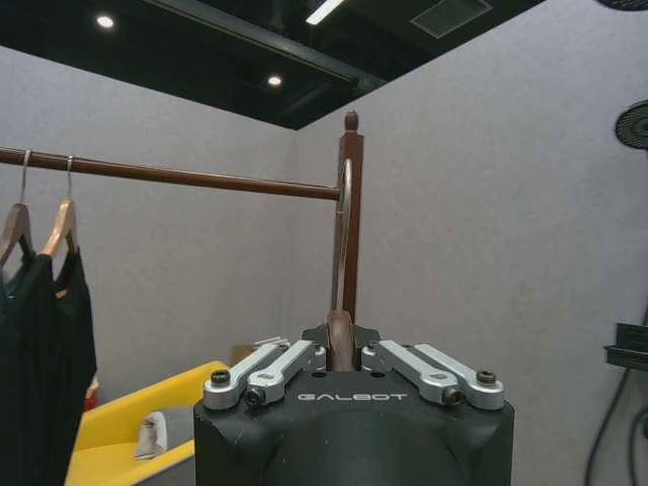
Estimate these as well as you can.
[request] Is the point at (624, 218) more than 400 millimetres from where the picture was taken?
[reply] yes
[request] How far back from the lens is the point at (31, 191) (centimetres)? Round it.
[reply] 180 centimetres
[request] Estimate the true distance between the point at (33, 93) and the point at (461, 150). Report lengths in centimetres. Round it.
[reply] 195 centimetres
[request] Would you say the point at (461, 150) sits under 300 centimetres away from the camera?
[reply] yes
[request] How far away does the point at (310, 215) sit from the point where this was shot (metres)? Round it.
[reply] 2.23 metres
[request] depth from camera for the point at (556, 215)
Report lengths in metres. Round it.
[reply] 1.15 metres
